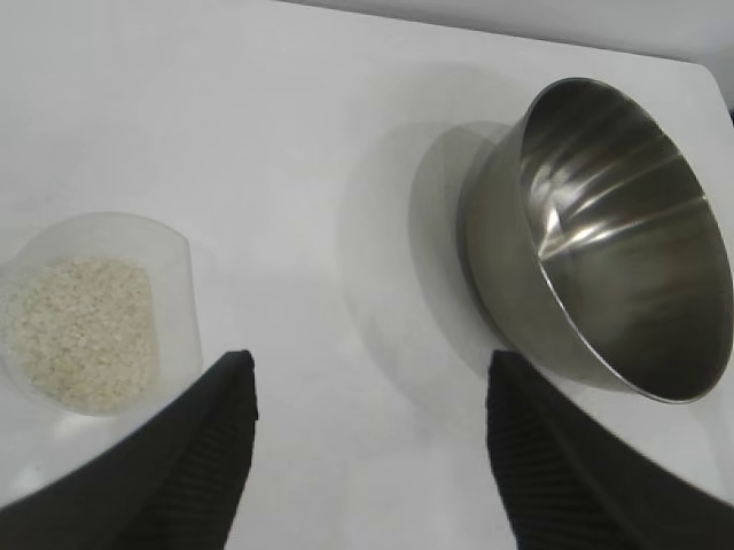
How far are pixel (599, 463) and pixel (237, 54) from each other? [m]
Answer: 0.33 m.
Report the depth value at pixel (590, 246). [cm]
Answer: 45 cm.
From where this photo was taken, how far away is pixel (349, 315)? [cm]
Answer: 35 cm.
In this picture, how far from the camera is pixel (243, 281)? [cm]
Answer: 32 cm.
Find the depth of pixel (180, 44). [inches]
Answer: 13 in.
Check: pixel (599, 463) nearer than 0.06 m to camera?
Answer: No.
